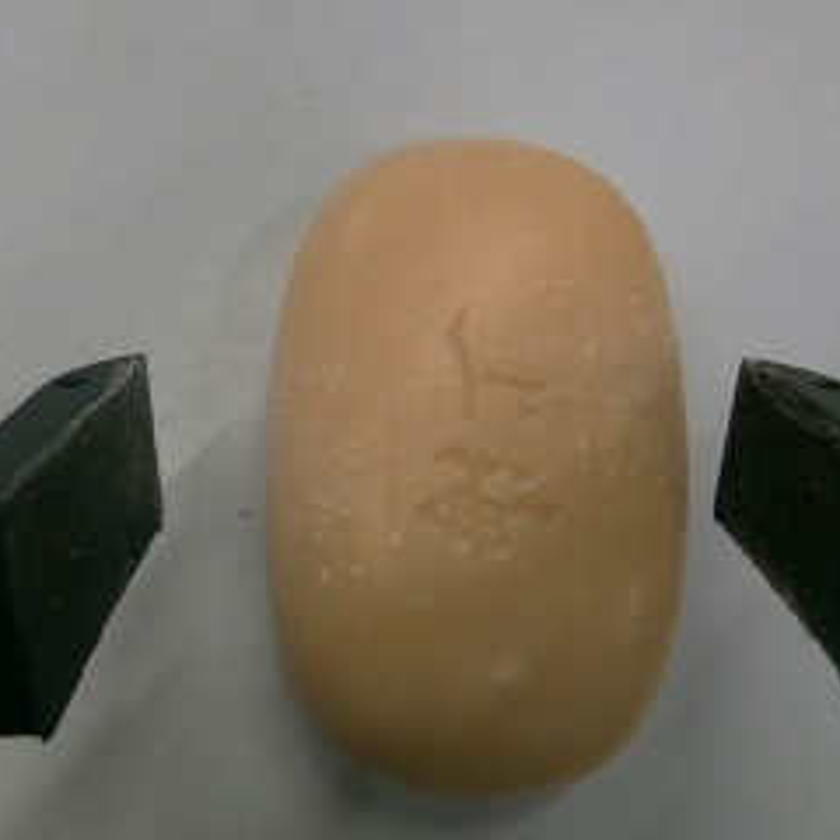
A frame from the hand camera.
- the soap bar span: 4 inches
- true width of the soap bar: 2 inches
